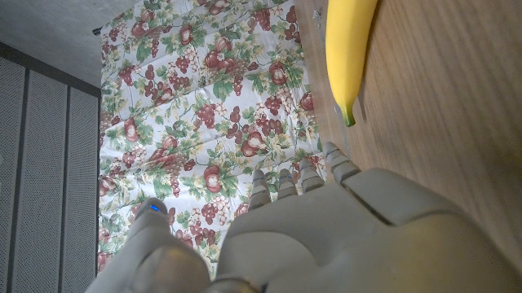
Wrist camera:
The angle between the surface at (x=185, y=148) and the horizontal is 89 deg.
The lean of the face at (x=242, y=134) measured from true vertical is 0 deg.
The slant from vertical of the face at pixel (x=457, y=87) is 90 deg.
